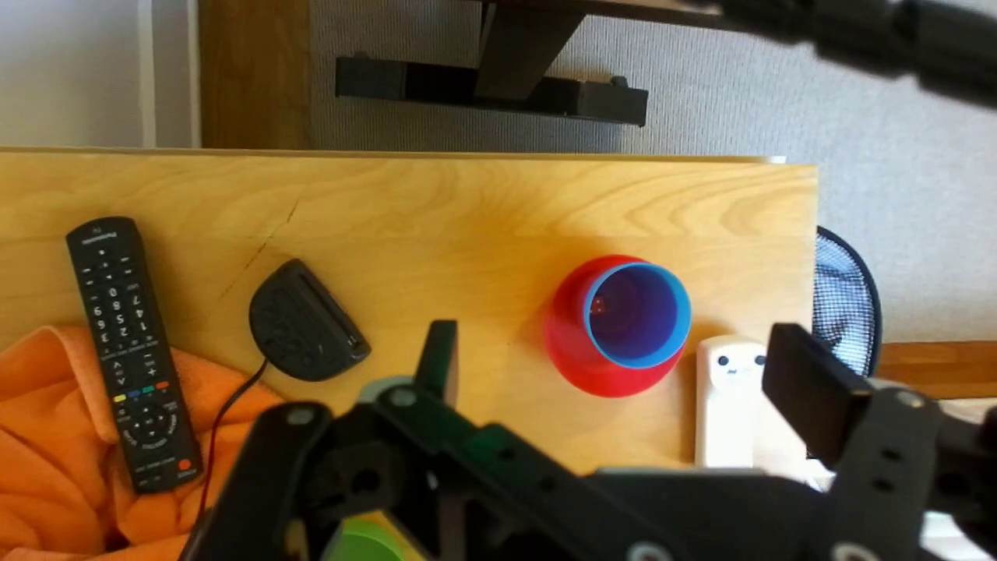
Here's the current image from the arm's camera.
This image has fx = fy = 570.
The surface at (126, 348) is 3.9 centimetres above the table.
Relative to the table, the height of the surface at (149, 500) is 5.8 centimetres.
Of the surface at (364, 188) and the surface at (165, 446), the surface at (364, 188) is lower.
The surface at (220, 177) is 0.0 centimetres above the table.
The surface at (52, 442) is 5.5 centimetres above the table.
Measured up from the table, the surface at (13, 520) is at 9.7 centimetres.
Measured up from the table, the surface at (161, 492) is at 5.6 centimetres.
